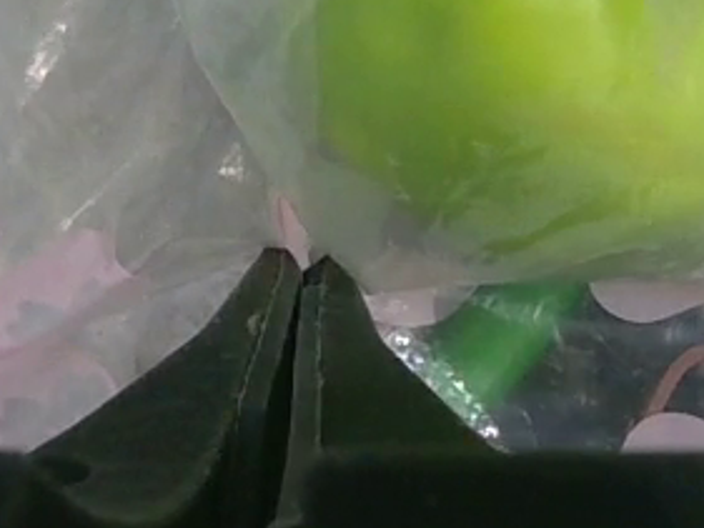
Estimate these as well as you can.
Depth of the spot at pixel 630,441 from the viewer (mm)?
Approximately 207 millimeters
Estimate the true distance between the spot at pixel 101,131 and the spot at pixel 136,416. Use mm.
Approximately 105 millimeters
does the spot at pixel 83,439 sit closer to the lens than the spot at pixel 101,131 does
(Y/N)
Y
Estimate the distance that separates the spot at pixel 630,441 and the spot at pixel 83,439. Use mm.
Approximately 143 millimeters
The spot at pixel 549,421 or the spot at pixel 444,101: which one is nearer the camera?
The spot at pixel 444,101
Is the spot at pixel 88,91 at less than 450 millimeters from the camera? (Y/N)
Y
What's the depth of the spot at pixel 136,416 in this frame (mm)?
Approximately 89 millimeters
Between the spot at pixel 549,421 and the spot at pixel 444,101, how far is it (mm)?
Approximately 93 millimeters
